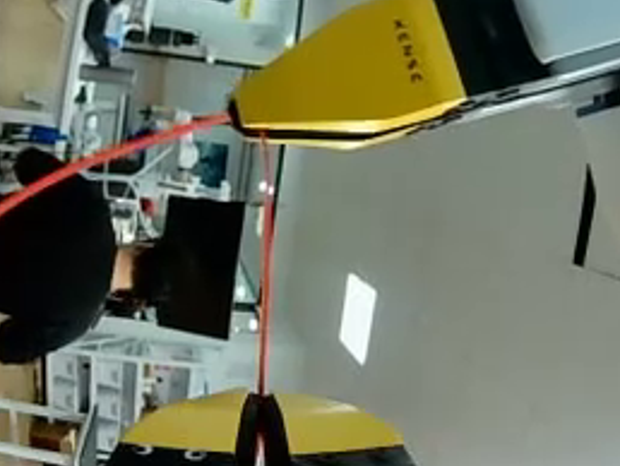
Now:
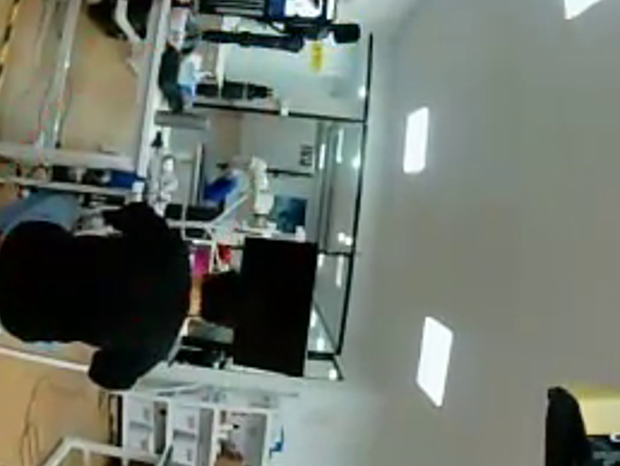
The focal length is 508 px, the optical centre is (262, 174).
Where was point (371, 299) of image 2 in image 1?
[293, 251]
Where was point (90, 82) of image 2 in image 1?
[14, 29]
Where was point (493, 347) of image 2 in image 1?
[418, 310]
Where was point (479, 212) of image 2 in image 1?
[407, 173]
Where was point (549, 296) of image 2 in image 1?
[477, 265]
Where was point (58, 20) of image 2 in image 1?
out of view
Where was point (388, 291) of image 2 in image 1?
[310, 245]
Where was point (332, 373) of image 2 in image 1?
[253, 324]
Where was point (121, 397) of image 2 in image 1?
[44, 355]
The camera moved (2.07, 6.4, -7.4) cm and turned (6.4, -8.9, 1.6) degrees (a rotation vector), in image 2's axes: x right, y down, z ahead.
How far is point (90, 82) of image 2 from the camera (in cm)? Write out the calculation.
In image 1: (14, 29)
Lens distortion: too large to triangulate
Depth ≈ 318.5 cm
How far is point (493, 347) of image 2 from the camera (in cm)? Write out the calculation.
In image 1: (418, 310)
Lens distortion: too large to triangulate
Depth ≈ 262.9 cm
